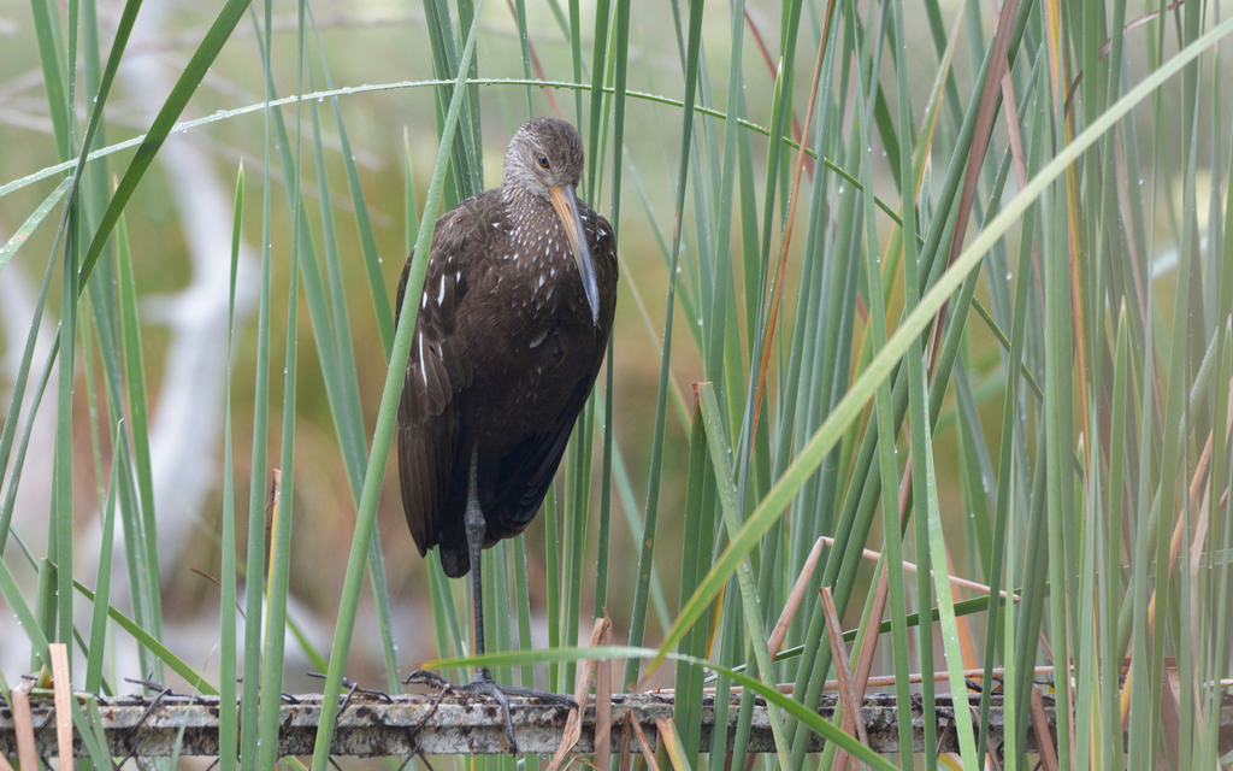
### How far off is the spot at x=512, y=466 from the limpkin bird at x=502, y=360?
Approx. 6.4 in.

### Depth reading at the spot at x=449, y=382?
Approx. 37.6 in.

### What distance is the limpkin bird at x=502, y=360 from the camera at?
Approx. 37.1 in.

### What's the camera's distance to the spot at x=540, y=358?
Approx. 37.2 in.

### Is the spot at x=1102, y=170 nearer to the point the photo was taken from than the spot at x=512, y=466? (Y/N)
Y.

